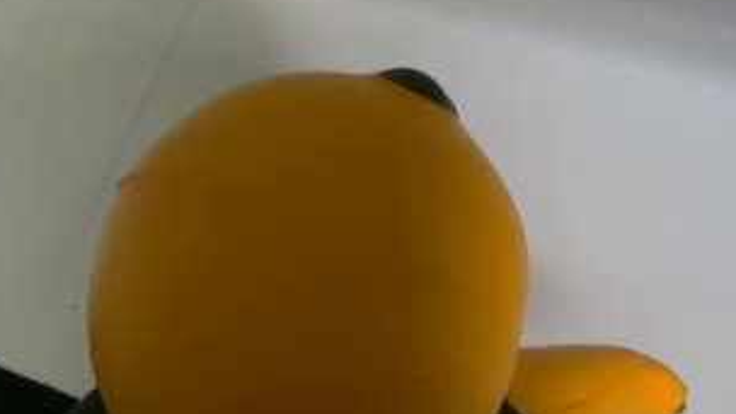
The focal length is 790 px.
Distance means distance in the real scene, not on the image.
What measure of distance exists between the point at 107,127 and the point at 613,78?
141 millimetres

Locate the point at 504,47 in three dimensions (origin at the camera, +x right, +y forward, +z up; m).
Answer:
(0.038, 0.224, 0.045)

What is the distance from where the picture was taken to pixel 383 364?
2.94 inches

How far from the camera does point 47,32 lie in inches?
9.05

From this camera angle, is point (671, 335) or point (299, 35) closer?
point (671, 335)

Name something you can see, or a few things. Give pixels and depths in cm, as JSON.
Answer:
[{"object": "orange toy", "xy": [313, 296], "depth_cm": 7.5}]

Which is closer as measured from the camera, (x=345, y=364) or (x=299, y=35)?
(x=345, y=364)

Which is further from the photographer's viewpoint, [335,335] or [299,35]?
[299,35]

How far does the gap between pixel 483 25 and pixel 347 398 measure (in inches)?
6.78

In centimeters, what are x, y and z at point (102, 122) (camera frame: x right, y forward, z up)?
(-7.6, 21.7, 2.4)

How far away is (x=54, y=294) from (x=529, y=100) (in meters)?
0.136

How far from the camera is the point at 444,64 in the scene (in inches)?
8.77

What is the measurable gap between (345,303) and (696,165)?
0.525ft

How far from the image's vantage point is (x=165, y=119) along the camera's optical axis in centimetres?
21.7

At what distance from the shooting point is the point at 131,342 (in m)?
0.077

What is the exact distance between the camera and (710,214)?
0.205 meters

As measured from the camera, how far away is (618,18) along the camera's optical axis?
22.7cm

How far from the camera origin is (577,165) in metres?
0.211
